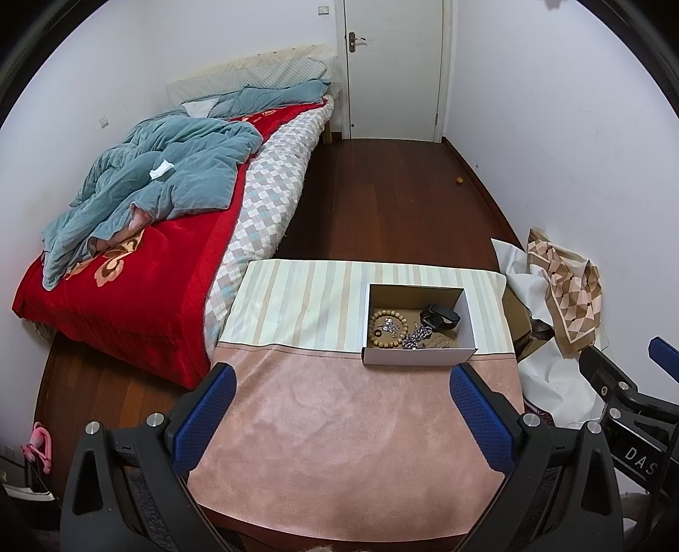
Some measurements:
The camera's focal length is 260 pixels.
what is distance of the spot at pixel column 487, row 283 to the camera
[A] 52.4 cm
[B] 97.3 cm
A
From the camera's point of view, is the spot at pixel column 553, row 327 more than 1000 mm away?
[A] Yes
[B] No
B
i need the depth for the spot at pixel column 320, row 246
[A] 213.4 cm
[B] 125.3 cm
B
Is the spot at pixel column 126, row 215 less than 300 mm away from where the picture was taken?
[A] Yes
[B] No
B
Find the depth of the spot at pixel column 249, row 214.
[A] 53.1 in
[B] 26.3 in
B
